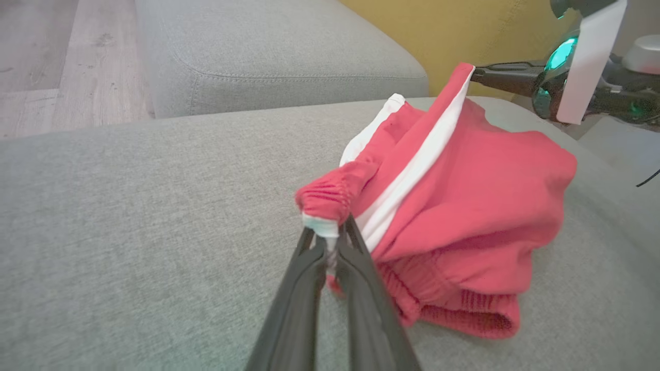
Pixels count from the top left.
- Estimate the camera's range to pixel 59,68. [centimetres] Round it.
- Approximately 77 cm.
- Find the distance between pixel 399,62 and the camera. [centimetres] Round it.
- Approximately 55 cm.
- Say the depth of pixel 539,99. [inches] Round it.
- Approximately 9 in.
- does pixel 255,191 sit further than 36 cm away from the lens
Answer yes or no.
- No.
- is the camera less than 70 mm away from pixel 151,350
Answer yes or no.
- No.
